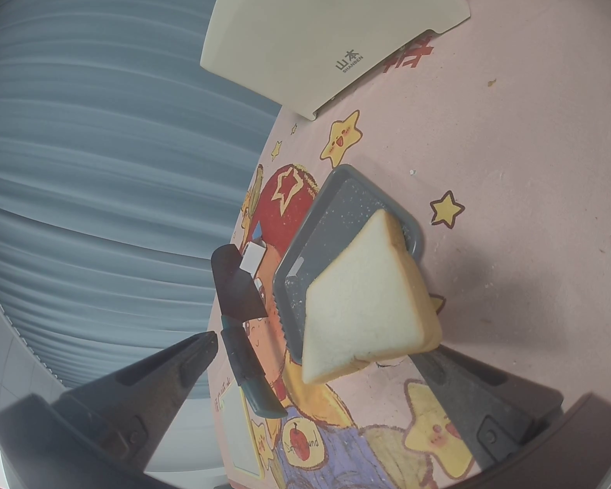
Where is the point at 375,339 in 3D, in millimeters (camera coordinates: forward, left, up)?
(80, -30, -41)

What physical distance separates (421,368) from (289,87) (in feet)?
0.868

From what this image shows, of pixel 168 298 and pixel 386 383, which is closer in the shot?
pixel 386 383

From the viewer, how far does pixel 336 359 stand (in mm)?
97

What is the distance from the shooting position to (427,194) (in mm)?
103

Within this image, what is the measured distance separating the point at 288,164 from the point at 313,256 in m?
0.171

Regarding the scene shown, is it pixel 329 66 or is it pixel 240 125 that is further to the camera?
pixel 240 125

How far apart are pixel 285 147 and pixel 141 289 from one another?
134.6 centimetres

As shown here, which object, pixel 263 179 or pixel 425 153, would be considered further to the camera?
pixel 263 179

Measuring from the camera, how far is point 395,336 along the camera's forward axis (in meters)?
0.072

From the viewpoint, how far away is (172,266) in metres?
1.048

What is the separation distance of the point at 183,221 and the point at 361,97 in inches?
40.79

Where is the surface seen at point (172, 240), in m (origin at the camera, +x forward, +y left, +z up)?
(0.961, 0.707, 0.017)

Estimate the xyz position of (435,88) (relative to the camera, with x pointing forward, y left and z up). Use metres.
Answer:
(0.099, -0.088, 0.107)

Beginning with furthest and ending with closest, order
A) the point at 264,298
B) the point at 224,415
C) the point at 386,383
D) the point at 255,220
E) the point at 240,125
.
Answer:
the point at 240,125, the point at 224,415, the point at 255,220, the point at 264,298, the point at 386,383

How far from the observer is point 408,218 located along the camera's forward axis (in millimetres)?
106

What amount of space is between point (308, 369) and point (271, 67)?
0.260 m

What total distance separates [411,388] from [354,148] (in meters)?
0.183

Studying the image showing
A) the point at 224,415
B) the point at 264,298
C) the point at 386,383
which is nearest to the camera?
the point at 386,383

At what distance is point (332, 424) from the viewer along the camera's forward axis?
0.428 ft

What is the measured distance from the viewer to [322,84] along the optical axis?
17.4 cm

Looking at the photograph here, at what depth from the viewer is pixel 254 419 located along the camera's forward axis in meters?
0.258

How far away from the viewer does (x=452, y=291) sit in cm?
8.4
